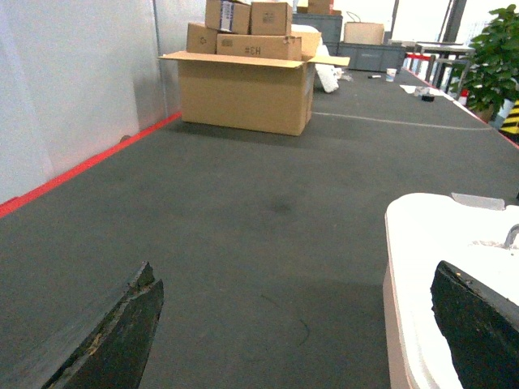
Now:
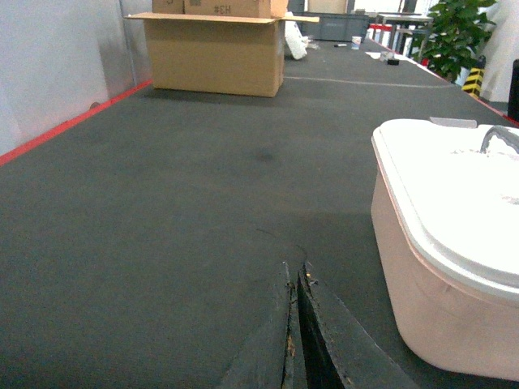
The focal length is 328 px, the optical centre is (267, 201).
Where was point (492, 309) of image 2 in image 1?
out of view
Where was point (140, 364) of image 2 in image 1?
out of view
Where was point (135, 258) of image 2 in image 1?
hidden
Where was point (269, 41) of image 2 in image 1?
[297, 83]
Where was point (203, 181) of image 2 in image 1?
[214, 232]
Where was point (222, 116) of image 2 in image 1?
[244, 156]
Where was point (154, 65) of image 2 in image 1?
[184, 100]
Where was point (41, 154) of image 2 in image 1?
[66, 191]
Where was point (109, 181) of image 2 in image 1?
[123, 227]
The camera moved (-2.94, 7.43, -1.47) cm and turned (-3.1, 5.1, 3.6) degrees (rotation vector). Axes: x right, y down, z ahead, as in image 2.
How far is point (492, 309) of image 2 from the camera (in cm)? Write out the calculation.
Same point in image 1: out of view, so can't triangulate
Depth ≈ 24.4 cm
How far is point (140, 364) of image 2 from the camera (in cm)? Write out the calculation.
Same point in image 1: out of view, so can't triangulate
Depth ≈ 33.0 cm
